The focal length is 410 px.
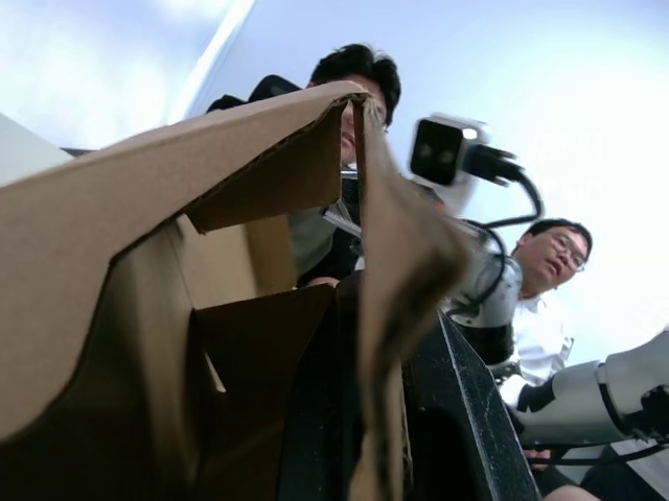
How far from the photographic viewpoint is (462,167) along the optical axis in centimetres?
27.4

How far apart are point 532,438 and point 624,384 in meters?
0.10

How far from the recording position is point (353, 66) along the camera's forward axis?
88.7 cm

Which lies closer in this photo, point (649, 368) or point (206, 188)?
point (206, 188)

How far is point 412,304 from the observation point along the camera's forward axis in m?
0.07

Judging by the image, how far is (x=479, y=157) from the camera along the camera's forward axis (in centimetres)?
27.0

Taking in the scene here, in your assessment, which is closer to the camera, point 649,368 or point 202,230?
point 202,230

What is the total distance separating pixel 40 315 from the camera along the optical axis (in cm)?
6.4

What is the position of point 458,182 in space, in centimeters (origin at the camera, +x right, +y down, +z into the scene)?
(8.4, -4.5, 27.9)

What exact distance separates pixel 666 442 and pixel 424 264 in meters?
0.37

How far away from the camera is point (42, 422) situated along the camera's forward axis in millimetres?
68

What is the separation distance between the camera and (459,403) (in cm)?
6.3

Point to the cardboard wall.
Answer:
(381, 314)

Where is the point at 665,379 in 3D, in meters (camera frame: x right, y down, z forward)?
(0.252, 0.100, 0.307)

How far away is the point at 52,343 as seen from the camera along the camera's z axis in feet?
0.21

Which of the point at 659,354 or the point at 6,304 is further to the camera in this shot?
the point at 659,354

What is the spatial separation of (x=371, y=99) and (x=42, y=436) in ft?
0.33
